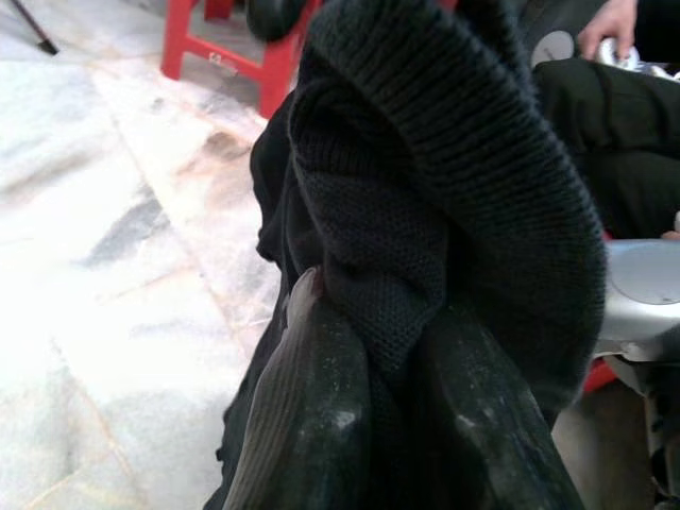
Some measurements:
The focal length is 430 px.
[request] From the camera, how far is the spot at (566, 230)?
[reply] 6.3 cm
[request] So how far away from us is the spot at (515, 254) in this picture?
[reply] 6.8 cm
[request] Say whether the spot at (126, 351) sits closer to the lens than the spot at (543, 251) does.
[reply] no
[request] Next, the distance between the spot at (80, 289) and the spot at (168, 428).
[reply] 30.6 cm
[request] How far into the scene is the spot at (80, 289), counting from the camera?
[reply] 78.5 cm
